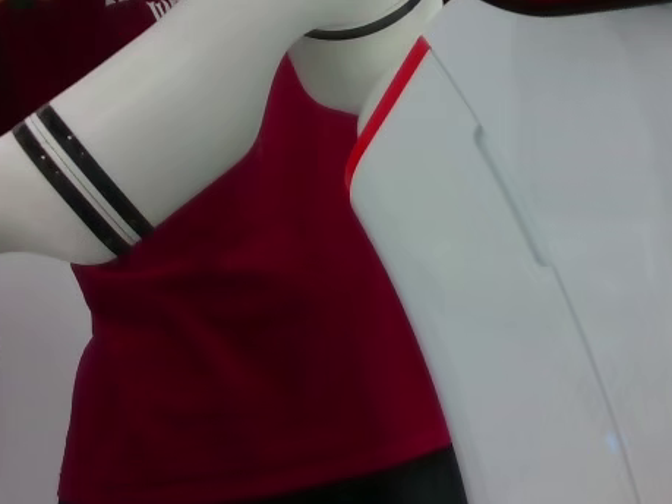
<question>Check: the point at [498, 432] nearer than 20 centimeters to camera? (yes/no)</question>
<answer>no</answer>
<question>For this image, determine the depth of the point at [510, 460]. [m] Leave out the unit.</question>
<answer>0.291</answer>
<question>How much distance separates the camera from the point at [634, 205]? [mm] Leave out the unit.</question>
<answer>237</answer>
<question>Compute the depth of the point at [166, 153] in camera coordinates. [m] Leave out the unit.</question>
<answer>0.407</answer>
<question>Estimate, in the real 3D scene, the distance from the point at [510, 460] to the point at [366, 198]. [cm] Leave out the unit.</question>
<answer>10.2</answer>
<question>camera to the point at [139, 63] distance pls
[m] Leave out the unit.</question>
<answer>0.401</answer>
